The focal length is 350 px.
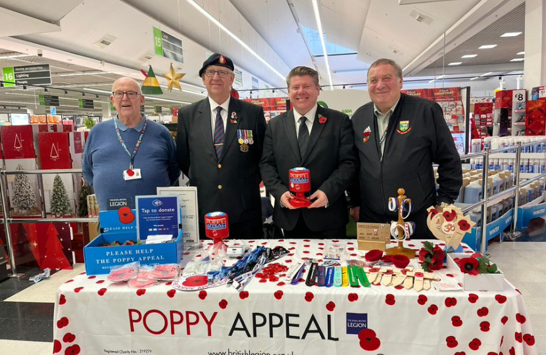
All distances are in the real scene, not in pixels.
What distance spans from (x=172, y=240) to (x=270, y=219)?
5.02ft

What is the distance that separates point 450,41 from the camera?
29.5ft

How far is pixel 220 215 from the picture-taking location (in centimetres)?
183

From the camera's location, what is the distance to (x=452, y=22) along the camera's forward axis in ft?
25.5

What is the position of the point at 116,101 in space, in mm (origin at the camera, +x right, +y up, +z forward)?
(-1045, 508, 2359)

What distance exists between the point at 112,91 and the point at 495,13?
24.8 feet

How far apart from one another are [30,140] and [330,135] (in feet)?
12.1

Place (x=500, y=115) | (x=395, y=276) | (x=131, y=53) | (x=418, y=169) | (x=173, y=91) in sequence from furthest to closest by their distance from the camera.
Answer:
(x=173, y=91), (x=131, y=53), (x=500, y=115), (x=418, y=169), (x=395, y=276)

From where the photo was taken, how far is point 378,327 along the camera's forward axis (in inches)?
55.4

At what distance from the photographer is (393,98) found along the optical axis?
7.24ft

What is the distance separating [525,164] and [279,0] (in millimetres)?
7368

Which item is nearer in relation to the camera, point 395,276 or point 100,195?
point 395,276

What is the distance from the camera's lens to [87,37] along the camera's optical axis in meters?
8.86

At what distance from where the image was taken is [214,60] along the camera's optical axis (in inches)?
91.2

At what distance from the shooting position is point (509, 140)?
18.7 feet

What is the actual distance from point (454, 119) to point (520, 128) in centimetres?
202

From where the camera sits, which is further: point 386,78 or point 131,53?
point 131,53

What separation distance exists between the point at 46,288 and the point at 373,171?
3.56 m

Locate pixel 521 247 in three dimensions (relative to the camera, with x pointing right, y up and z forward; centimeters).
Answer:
(319, -90, 452)

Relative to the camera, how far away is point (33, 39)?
8.16 metres

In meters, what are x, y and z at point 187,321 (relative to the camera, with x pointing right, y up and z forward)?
(-0.36, -0.61, 1.50)

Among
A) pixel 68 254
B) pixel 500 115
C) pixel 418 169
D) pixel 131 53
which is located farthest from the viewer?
pixel 131 53

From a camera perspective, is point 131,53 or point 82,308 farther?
point 131,53
